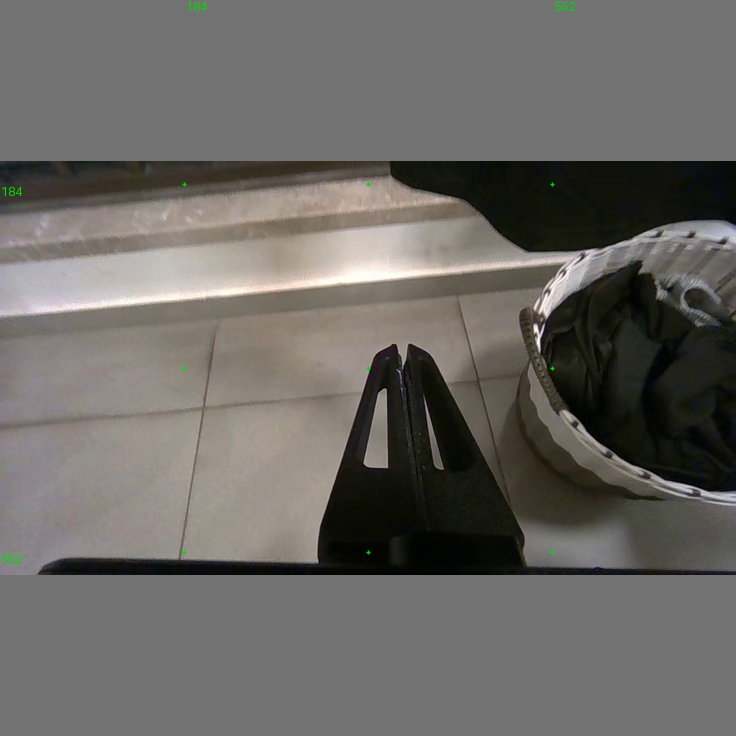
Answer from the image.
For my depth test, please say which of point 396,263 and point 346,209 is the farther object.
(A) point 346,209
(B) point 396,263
(B) point 396,263
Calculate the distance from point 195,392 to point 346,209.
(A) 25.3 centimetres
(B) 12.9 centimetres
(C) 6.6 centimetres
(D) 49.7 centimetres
(D) 49.7 centimetres
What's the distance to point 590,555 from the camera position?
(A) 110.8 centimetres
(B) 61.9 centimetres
(B) 61.9 centimetres
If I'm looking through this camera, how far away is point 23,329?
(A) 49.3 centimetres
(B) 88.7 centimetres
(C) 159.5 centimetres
(B) 88.7 centimetres
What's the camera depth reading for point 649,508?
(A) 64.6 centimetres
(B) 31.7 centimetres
(A) 64.6 centimetres
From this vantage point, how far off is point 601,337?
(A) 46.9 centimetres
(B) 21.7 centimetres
(A) 46.9 centimetres
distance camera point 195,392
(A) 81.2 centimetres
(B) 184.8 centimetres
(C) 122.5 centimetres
(A) 81.2 centimetres
